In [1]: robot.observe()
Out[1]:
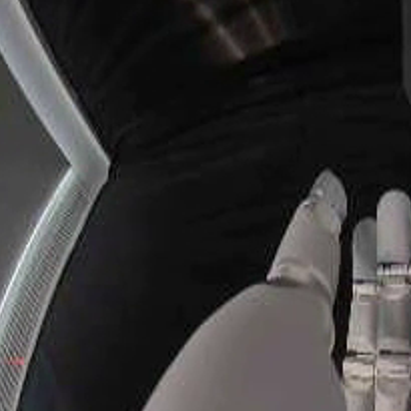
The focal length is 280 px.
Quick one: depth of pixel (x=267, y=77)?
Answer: I'd say 1.23 m.
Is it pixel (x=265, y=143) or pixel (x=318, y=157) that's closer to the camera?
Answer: Pixel (x=318, y=157) is closer to the camera.
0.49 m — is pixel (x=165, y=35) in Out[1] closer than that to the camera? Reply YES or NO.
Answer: NO
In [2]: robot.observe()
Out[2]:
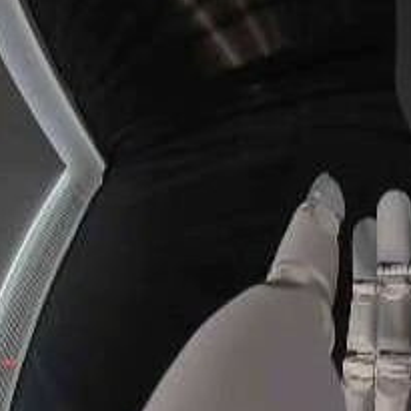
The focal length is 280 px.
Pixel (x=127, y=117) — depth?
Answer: It's 1.55 m away.
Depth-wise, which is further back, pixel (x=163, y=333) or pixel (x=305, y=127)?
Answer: Pixel (x=305, y=127), by depth.
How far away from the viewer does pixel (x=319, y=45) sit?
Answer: Roughly 1.05 m.
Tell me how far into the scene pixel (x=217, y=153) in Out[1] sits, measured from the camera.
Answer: Maybe 1.25 m.
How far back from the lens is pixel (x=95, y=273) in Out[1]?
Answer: Pixel (x=95, y=273) in Out[1] sits about 1.28 m away.
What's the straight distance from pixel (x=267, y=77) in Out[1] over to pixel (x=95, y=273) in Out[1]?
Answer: About 1.05 m, straight-line.
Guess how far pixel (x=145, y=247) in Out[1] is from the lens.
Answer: Looks like 1.16 m.
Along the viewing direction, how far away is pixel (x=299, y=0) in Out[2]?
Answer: About 0.97 m from the camera.
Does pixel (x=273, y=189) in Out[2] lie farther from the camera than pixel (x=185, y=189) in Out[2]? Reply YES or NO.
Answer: NO
